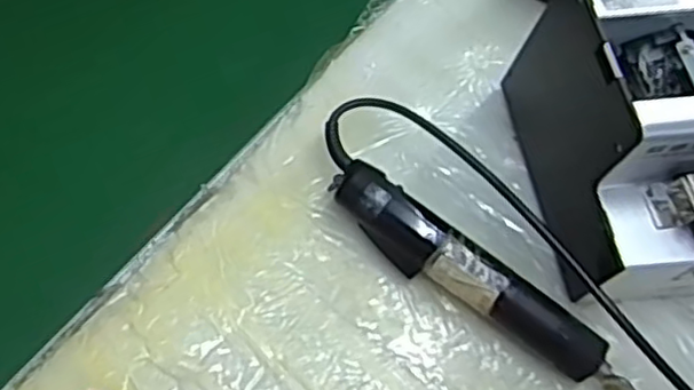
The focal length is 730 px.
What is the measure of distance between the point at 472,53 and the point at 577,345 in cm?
25.6

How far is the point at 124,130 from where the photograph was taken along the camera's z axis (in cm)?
79.6

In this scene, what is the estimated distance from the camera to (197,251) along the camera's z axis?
52.5cm

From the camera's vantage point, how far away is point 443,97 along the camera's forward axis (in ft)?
2.01

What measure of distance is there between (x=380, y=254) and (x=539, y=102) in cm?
15.9

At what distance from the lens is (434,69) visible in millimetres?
626

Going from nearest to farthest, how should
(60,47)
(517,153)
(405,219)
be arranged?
1. (405,219)
2. (517,153)
3. (60,47)

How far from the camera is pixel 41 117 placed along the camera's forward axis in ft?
2.52

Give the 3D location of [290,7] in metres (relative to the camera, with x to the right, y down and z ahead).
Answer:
(-0.060, -0.195, 0.747)

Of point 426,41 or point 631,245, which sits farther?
point 426,41

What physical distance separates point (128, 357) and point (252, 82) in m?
0.38

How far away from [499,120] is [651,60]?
4.47 inches

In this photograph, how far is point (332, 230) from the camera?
0.55m

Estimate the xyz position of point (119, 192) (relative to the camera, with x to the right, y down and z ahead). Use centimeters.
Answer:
(-26.0, -0.1, 80.5)

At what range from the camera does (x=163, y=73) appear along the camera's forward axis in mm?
783

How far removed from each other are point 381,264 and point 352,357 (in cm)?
7.0

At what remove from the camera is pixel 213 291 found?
51.4cm

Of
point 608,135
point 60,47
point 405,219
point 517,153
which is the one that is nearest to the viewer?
point 608,135

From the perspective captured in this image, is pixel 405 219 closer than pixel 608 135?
No

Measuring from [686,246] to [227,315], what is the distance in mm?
291

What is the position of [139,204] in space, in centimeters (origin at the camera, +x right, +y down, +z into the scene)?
(-23.9, 1.2, 81.1)

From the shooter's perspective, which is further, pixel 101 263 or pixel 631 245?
pixel 101 263

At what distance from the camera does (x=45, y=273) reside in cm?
78.3
